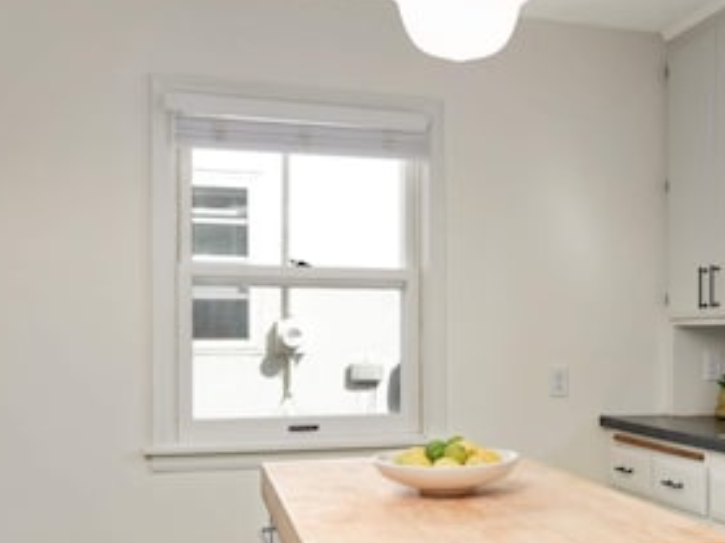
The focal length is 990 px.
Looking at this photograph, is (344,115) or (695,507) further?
(344,115)

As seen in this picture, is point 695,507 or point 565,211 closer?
point 695,507

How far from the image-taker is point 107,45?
364cm

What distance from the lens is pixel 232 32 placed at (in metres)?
3.71

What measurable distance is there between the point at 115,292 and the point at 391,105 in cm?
118

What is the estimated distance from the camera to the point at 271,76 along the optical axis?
3722 mm

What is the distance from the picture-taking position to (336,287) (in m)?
3.78

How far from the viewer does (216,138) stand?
12.1ft

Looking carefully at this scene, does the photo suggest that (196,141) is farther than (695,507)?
Yes

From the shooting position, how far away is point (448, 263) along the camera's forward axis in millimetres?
3785

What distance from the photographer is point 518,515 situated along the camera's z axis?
5.50 feet

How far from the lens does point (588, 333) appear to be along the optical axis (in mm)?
3894

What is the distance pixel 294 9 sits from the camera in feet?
12.3

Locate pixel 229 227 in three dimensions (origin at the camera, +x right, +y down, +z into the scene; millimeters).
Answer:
(-456, -151, 3730)

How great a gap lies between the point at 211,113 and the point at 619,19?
5.23 ft

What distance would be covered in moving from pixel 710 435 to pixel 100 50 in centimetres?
241

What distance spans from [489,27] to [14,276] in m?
2.12

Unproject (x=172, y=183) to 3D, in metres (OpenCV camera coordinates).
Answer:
(-0.63, -0.30, 3.64)

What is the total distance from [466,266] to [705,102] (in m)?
1.10

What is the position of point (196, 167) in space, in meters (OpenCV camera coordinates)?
(-0.57, -0.36, 3.73)

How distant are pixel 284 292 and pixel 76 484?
0.95 meters
